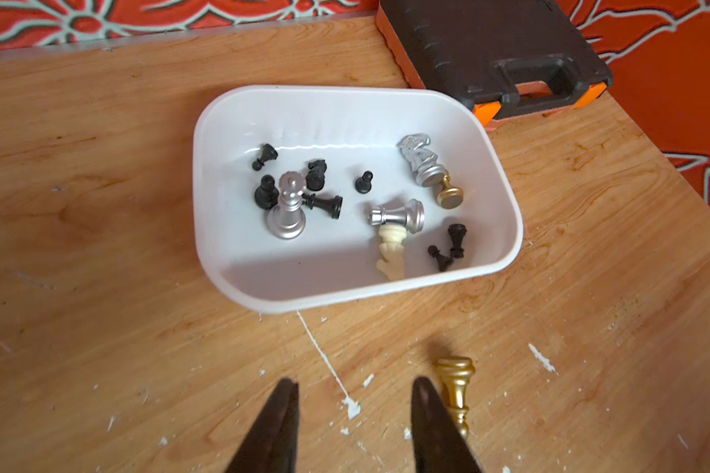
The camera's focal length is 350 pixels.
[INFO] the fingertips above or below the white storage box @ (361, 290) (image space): Below.
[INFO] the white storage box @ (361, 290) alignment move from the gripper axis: Right by 0.006 m, down by 0.059 m.
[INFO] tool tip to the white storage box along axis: 0.109 m.
